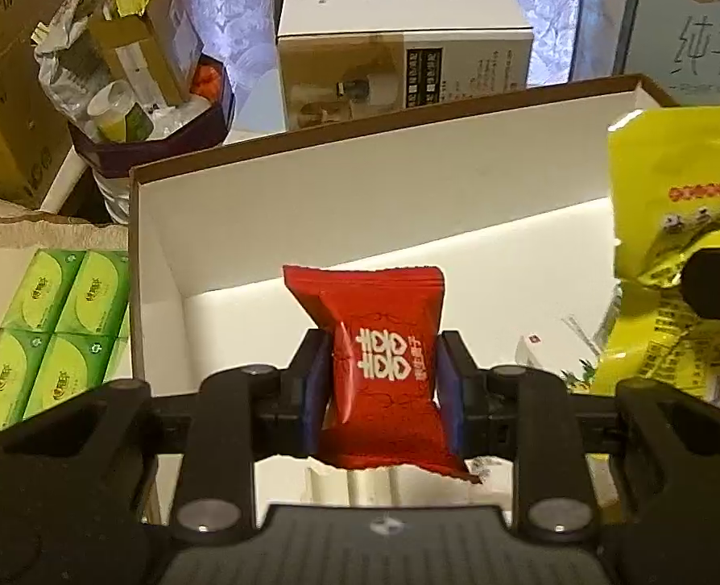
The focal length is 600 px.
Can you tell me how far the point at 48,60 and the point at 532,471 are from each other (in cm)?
98.3

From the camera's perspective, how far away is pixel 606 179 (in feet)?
1.414

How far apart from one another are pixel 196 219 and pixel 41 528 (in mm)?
310

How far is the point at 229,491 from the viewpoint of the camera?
0.235 ft

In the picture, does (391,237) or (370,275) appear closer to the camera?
(370,275)

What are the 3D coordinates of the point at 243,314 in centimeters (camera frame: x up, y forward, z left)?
(-1.6, 39.6, 7.7)

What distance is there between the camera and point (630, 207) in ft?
0.474

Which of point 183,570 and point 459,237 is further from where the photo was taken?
point 459,237

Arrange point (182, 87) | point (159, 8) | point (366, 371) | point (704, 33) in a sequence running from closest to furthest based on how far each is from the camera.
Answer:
point (366, 371)
point (704, 33)
point (159, 8)
point (182, 87)

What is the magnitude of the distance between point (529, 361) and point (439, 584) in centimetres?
30.1

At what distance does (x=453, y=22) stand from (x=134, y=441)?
37.6cm

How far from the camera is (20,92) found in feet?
2.849

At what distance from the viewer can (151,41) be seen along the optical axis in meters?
0.838

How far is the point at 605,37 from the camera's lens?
413mm

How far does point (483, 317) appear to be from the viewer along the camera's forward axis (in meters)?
0.387

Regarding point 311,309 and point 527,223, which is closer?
point 311,309

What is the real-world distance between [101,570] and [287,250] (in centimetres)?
34.6

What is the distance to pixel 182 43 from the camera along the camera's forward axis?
0.930 m

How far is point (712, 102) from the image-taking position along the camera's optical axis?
1.328 ft

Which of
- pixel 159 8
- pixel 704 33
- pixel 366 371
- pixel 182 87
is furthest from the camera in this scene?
pixel 182 87

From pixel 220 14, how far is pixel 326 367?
150.5cm

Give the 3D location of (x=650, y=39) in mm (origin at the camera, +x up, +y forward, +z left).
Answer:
(175, 365, -209)

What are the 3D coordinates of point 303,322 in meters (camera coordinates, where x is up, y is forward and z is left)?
(-0.020, 0.392, 0.037)
